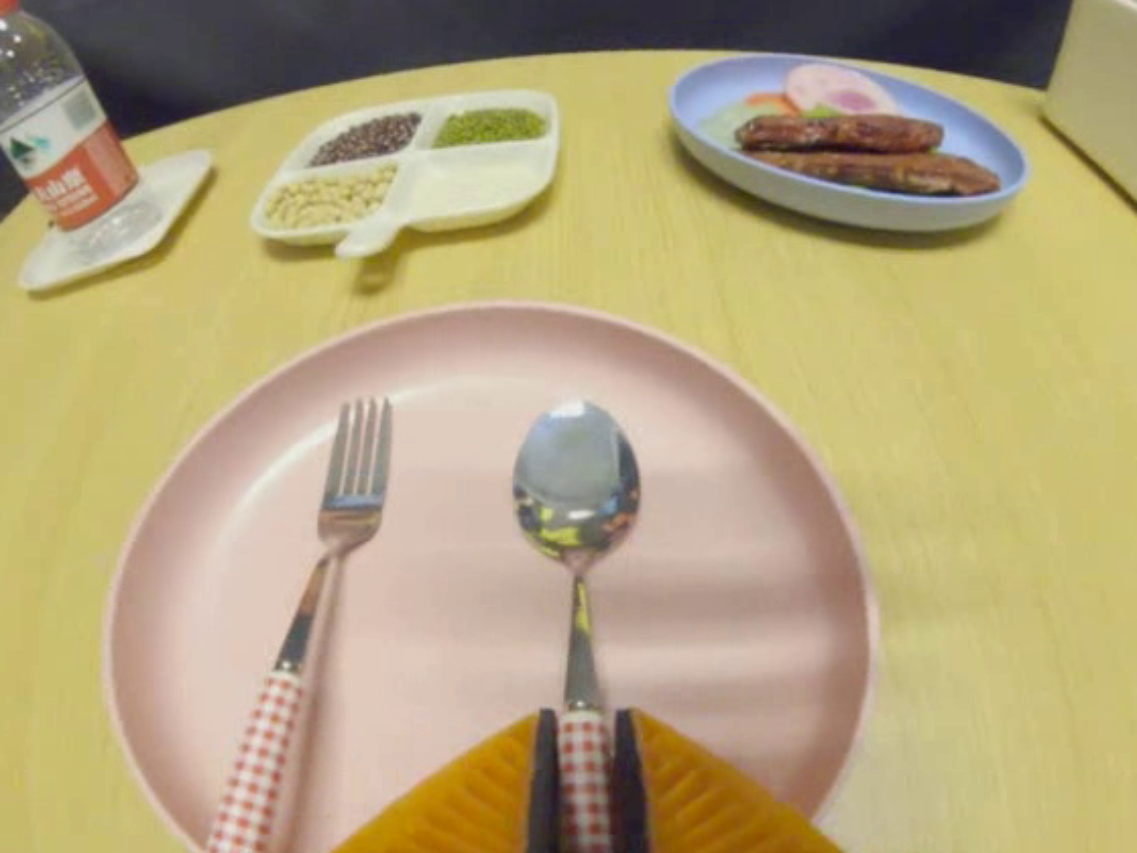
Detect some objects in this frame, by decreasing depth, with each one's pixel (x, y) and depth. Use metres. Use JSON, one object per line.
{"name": "blue plate", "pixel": [698, 94], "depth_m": 0.349}
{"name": "white divided dish", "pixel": [169, 186], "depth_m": 0.347}
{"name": "white divided dish", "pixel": [432, 188], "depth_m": 0.304}
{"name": "brown sausage", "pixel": [847, 133], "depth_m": 0.280}
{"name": "brown sausage", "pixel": [920, 172], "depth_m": 0.262}

